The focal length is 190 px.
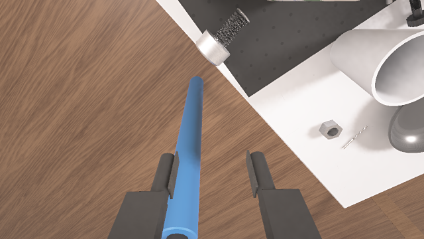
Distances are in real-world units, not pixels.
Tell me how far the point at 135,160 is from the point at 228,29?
62.69 inches

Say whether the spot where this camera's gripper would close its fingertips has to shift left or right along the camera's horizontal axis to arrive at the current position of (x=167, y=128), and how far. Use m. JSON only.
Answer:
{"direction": "left", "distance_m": 0.333}

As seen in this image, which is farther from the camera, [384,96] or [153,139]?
[153,139]

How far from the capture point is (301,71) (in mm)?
259

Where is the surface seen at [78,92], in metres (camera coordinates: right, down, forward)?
(-0.877, -0.181, 1.272)

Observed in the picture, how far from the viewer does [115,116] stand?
1372 millimetres

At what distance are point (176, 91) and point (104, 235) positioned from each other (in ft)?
6.483

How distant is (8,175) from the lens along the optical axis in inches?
65.03

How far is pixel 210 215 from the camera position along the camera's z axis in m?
2.016

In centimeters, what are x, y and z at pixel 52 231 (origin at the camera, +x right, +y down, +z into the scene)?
(-173.6, 122.4, 210.8)

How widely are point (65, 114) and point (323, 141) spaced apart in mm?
1601

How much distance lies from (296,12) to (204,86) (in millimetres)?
1065

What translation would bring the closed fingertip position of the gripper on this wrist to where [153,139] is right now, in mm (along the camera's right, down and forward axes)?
(-452, 129, 1346)

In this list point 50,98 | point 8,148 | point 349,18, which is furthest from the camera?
point 8,148

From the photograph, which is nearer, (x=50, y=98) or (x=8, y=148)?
(x=50, y=98)

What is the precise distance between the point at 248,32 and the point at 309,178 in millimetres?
1861

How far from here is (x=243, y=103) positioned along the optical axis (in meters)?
1.345

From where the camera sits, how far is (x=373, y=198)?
57.47 inches

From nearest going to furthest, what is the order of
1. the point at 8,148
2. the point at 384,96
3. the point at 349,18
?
the point at 384,96 → the point at 349,18 → the point at 8,148

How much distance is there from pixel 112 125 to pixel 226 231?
1.707 metres

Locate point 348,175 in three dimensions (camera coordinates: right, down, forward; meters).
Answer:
(0.259, 0.106, 0.367)

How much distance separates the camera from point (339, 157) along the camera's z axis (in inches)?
13.46

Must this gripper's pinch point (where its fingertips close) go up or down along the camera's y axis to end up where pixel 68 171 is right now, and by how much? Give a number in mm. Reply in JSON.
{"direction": "down", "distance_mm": 415}

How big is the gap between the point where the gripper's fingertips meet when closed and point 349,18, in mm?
232

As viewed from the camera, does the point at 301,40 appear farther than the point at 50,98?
No

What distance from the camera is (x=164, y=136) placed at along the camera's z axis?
4.839ft

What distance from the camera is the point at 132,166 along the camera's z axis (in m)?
1.628
